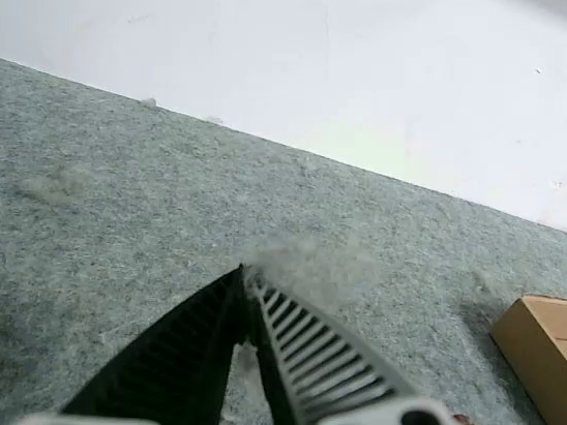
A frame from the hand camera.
The camera's distance to the surface at (38, 335) comes out to 21 centimetres.
The surface at (101, 143) is at a depth of 35 centimetres.
Measured from the camera, the surface at (202, 309) is 12 centimetres away.
The surface at (97, 415) is at a depth of 8 centimetres.
